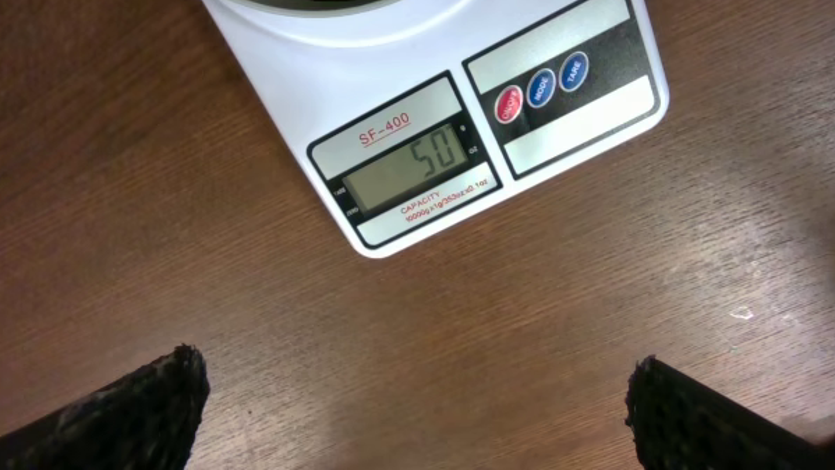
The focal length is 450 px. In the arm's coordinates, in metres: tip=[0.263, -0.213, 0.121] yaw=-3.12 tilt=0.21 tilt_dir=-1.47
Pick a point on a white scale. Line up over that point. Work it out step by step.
White scale: at (445, 91)
Going straight down, the gripper lands at: (428, 232)
Error right in the picture: about 0.006 m
Error up in the picture: about 0.062 m
Picture right, in the arm's axes = (cos(yaw), sin(yaw)) = (cos(-3.12), sin(-3.12)) = (-1.000, -0.022)
Picture up, in the arm's axes = (-sin(yaw), cos(yaw)) = (0.022, -1.000)
Move = error right * picture right + error up * picture up = 0.006 * (-1.000, -0.022) + 0.062 * (0.022, -1.000) = (-0.005, -0.062) m
Target = tip + move = (0.263, -0.213) + (-0.005, -0.062) = (0.258, -0.275) m
Distance to move = sqrt((-0.005)^2 + (-0.062)^2) = 0.062 m
Already lined up (within 0.02 m)? 0.062 >= 0.02, so no
